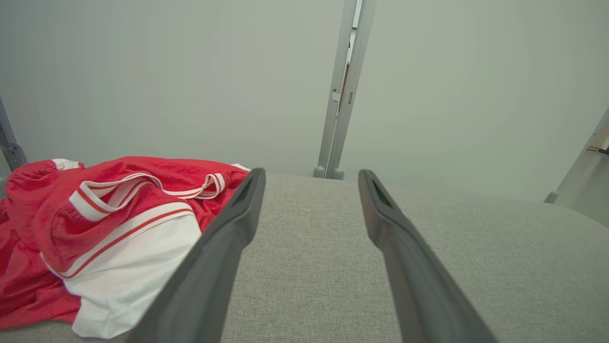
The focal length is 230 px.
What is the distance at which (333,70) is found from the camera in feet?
2.225

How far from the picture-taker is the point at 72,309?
185 millimetres

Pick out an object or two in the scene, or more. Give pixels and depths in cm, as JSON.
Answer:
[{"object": "garment", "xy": [95, 223], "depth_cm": 19.5}]

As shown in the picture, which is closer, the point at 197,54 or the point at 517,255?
the point at 517,255

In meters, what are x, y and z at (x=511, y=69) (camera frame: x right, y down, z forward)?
(0.648, -0.294, 0.696)

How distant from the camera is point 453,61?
680 millimetres

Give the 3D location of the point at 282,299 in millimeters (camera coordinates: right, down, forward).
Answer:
(-22, 136, 229)

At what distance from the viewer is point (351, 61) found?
0.670 metres

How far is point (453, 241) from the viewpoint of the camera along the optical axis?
0.337 meters

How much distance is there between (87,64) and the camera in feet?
2.015

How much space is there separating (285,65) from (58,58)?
630mm

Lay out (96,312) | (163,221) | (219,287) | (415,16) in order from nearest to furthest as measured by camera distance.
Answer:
(219,287)
(96,312)
(163,221)
(415,16)

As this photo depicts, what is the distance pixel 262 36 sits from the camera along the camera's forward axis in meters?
0.626

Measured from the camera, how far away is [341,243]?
0.306 m

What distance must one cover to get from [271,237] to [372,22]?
62.5cm

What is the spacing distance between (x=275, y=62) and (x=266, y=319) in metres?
0.624

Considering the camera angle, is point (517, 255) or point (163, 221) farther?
point (517, 255)

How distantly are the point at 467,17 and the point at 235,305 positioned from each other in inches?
33.91
